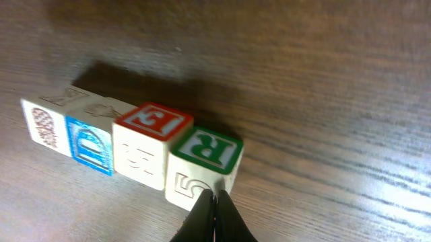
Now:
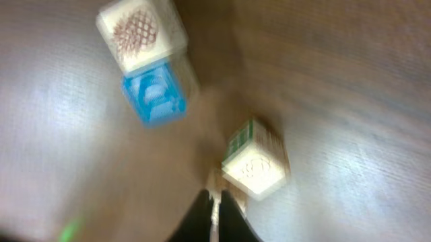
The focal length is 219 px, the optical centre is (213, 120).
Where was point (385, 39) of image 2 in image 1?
[244, 80]
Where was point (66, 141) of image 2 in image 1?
[38, 189]
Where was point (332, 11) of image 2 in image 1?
[182, 60]
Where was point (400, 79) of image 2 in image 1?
[279, 120]
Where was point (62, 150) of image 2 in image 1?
[39, 196]
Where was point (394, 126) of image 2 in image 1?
[299, 173]
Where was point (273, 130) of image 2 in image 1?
hidden
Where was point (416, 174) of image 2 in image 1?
[353, 231]
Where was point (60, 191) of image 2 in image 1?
[48, 232]
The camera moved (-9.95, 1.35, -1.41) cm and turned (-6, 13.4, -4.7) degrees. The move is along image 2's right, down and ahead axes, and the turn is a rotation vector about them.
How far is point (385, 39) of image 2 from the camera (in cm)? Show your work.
Match in image 1: (244, 80)
Lens distortion: small
With the camera's turn undone = (244, 80) rotated by (6, -13.4, 4.7) degrees = (197, 57)
Shift in x = 197 − 385 = -188 px
Pixels from centre = 197 − 213 = -16 px
Depth = (focal length × move right − pixels from centre × move ahead) ÷ shift = (219 × (-9.95) − (-16) × (-1.41)) ÷ (-188) = (-2179.05 − 22.56) ÷ (-188) = -2201.61 ÷ (-188) = 11.7 cm
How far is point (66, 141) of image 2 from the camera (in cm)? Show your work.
Match in image 1: (38, 189)
Lens distortion: small
With the camera's turn undone = (38, 189) rotated by (6, -13.4, 4.7) degrees = (-66, 159)
Shift in x = -66 − 66 = -132 px
Pixels from centre = -66 − 213 = -279 px
Depth = (focal length × move right − pixels from centre × move ahead) ÷ shift = (219 × (-9.95) − (-279) × (-1.41)) ÷ (-132) = (-2179.05 − 393.39) ÷ (-132) = -2572.44 ÷ (-132) = 19.5 cm
